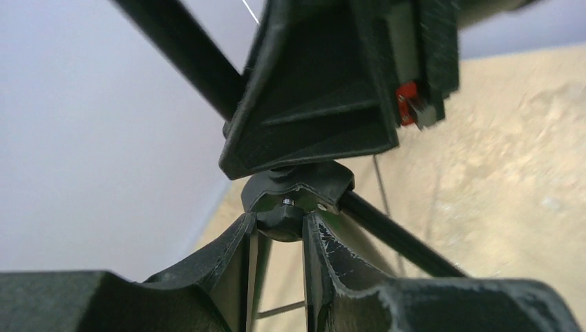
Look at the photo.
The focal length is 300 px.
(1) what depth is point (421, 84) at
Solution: About 10.3 centimetres.
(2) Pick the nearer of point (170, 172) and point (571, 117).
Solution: Point (571, 117).
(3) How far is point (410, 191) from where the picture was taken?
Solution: About 39.2 centimetres.
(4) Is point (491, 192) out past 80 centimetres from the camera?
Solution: Nope.
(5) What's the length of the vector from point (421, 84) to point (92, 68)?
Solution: About 50.4 centimetres.
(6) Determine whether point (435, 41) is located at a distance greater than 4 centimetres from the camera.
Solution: Yep.
